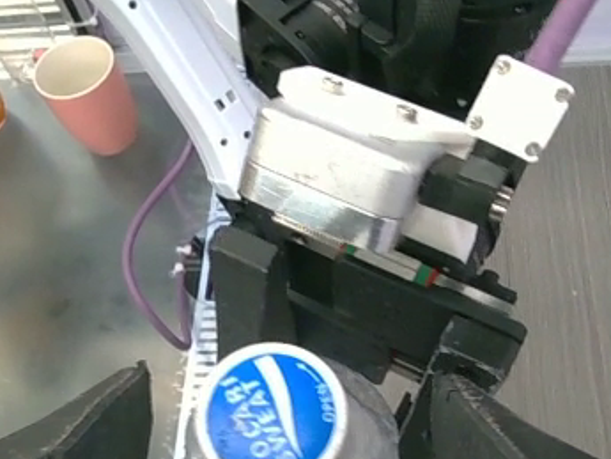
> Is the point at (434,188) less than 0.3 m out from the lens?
Yes
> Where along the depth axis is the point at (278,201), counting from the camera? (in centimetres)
16.9 cm
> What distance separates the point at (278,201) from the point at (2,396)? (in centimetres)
56.2 cm
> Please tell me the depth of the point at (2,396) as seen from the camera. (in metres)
0.631 m
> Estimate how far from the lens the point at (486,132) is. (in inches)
6.3 in
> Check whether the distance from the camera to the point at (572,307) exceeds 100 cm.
No
